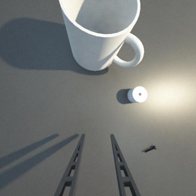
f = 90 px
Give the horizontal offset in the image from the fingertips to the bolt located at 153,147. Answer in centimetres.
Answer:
Just about 11.1 centimetres right.
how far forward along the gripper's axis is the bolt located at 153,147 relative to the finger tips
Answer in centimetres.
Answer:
2.6 centimetres or so.
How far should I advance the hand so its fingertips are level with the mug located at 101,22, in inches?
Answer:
Around 4.0 inches forward.
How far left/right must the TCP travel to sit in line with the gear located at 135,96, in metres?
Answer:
0.068 metres right or so.
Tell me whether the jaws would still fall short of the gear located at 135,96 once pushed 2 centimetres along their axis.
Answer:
Yep.
